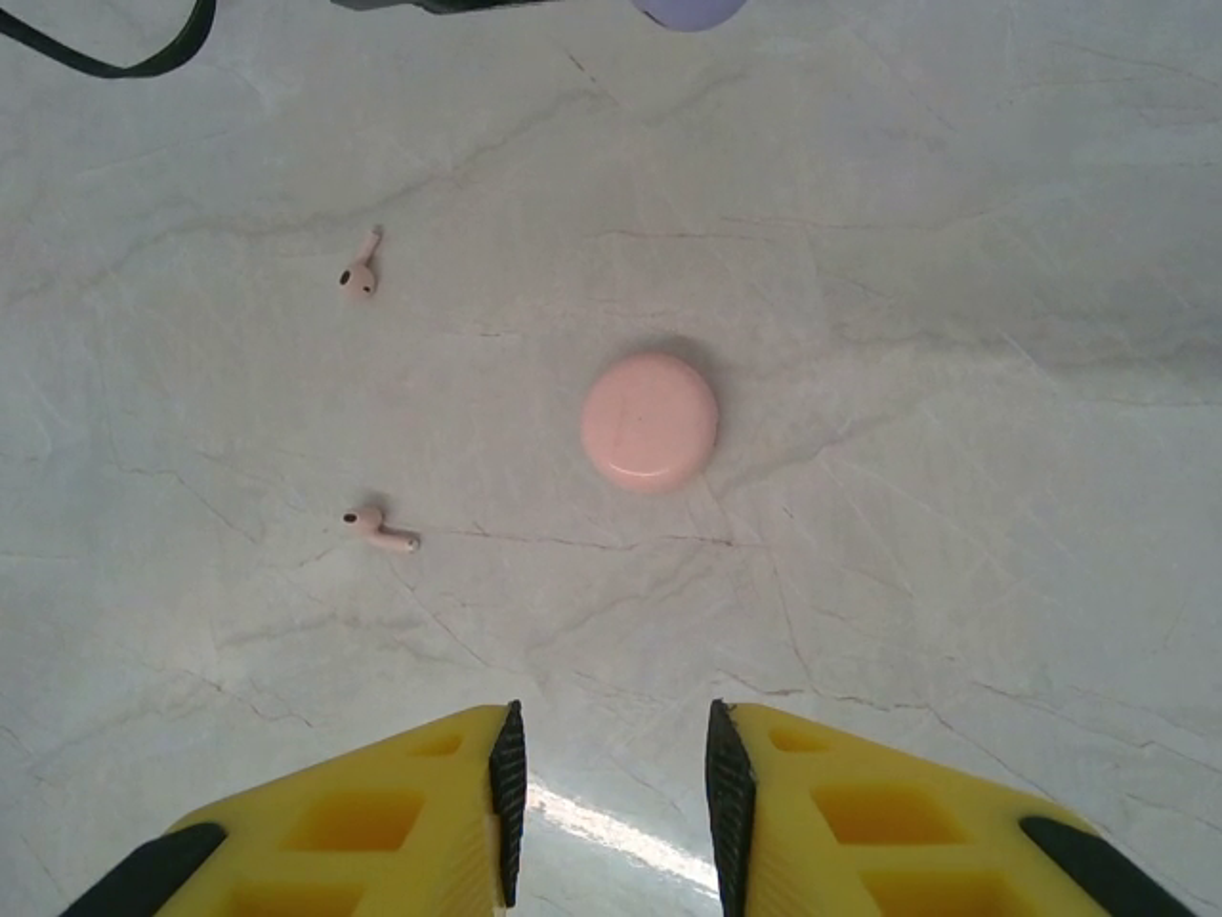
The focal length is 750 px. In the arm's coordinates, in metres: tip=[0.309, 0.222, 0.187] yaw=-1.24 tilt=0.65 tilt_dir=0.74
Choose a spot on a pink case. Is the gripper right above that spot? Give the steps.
Pink case: pixel (650, 423)
Going straight down, the gripper lands at: (757, 622)
Gap right in the picture ≈ -0.033 m
Gap up in the picture ≈ 0.070 m
Picture right, in the arm's axes = (cos(yaw), sin(yaw)) = (cos(-1.24), sin(-1.24)) = (0.325, -0.946)
Picture up, in the arm's axes = (-sin(yaw), cos(yaw)) = (0.946, 0.325)
Move = gap right × picture right + gap up × picture up = -0.033 × (0.325, -0.946) + 0.070 × (0.946, 0.325) = (0.055, 0.054) m
Target = tip + move = (0.309, 0.222) + (0.055, 0.054) = (0.364, 0.276) m
Length of the move = √(0.055² + 0.054²) = 0.077 m
Lined up (within 0.02 m)? 0.077 ≥ 0.02, so no
